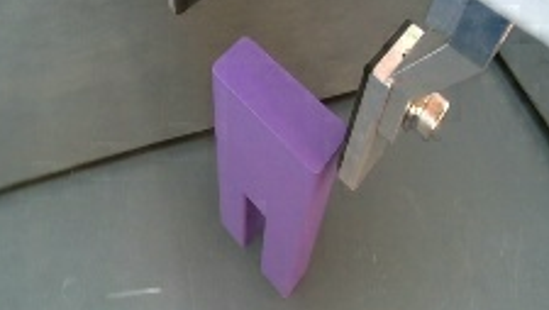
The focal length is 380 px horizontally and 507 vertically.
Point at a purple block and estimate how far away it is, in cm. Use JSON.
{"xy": [276, 147], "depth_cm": 14.1}
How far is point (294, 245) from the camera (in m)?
0.17
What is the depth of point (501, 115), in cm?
27.0
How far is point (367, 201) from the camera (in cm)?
23.9
